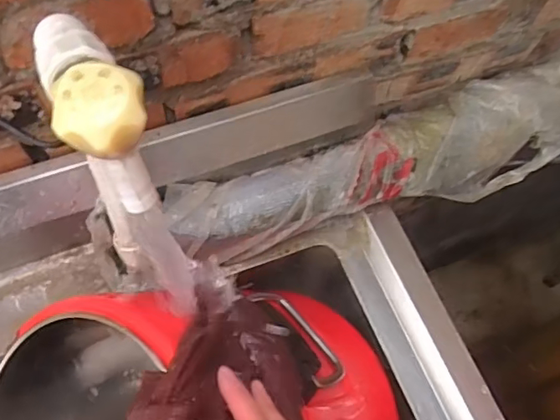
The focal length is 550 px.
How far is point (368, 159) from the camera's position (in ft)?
1.915

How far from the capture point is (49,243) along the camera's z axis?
56.0 centimetres

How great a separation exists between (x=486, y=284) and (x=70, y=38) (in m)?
1.272

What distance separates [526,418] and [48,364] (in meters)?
0.688

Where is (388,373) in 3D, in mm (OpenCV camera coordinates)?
(111, 168, 562)

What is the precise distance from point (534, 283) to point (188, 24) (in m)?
1.283

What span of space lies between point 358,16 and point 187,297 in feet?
0.988

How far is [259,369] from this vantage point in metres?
0.393

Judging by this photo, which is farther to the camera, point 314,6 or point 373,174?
point 373,174

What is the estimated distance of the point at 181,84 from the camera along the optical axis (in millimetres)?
493

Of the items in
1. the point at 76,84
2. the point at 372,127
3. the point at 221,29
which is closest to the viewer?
the point at 76,84

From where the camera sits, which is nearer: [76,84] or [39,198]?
[76,84]

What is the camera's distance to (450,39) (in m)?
0.601

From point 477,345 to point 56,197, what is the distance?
2.767 feet

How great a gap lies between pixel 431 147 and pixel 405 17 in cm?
13.4

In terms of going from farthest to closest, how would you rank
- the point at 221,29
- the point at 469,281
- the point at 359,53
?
1. the point at 469,281
2. the point at 359,53
3. the point at 221,29

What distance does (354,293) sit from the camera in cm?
59.5

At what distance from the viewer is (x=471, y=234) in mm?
1349

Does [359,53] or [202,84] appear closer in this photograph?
[202,84]

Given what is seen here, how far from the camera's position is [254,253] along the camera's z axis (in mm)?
583

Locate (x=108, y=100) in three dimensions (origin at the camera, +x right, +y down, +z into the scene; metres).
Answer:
(-0.082, -0.052, 0.265)

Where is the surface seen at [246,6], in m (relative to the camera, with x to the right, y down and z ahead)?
(-0.027, -0.161, 0.449)

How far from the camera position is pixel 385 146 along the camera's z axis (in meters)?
0.591
